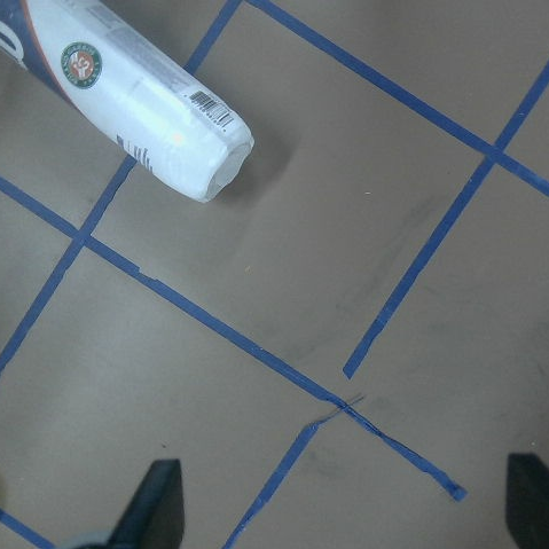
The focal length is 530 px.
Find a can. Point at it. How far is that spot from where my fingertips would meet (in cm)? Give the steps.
Where the fingertips would meet: at (340, 467), depth ~ 16.0 cm
Can: at (140, 97), depth ~ 36.3 cm
Forward = object depth - fingertip depth = 36.3 - 16.0 = 20.3 cm
Right of the fingertips ~ -12.1 cm
Down from the fingertips ~ -17.8 cm
Straight-line distance = sqrt(forward**2 + right**2 + down**2) = sqrt(20.3**2 + (-12.1)**2 + (-17.8)**2) = 29.6 cm
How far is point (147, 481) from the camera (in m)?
0.131
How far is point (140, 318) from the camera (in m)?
0.443
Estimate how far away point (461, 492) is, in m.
0.439
